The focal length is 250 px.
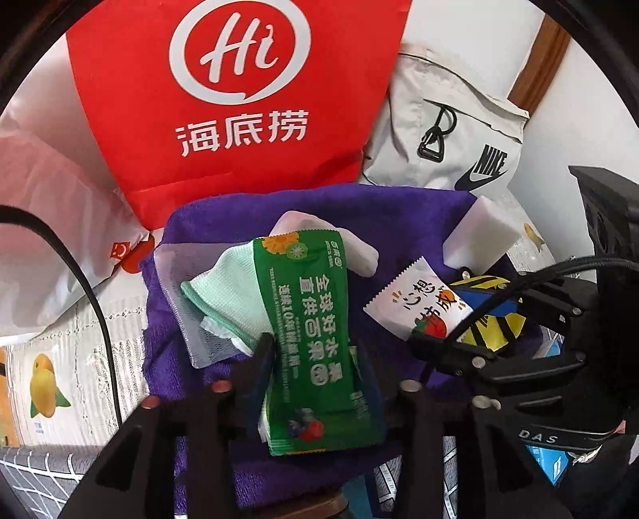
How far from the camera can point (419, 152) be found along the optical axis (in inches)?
8.25

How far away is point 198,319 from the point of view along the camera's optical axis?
0.451 feet

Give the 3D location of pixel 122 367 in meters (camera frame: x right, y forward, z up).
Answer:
(-0.154, 0.142, -0.072)

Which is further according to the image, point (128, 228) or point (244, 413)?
point (128, 228)

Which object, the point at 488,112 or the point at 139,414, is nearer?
the point at 139,414

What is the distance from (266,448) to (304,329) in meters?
0.08

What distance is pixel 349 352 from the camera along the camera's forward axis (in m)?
0.12

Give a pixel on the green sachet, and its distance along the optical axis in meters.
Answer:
(306,320), 0.125 meters

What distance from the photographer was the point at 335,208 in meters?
0.22

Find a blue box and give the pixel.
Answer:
(547, 462)

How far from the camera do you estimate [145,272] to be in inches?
6.94

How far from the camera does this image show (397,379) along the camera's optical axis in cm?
8.3

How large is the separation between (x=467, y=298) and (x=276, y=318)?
0.445 feet

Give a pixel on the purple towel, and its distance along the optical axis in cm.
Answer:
[399,224], 24.2 cm

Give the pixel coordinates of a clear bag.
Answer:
(179, 278)

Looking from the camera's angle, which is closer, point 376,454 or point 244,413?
point 244,413

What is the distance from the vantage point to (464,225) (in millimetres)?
202

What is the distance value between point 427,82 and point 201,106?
208 millimetres

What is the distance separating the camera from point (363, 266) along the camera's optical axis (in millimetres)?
173

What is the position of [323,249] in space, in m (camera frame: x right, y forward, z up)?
(0.004, 0.138, 0.016)

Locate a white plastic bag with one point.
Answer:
(48, 199)

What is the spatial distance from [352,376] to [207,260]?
123 millimetres
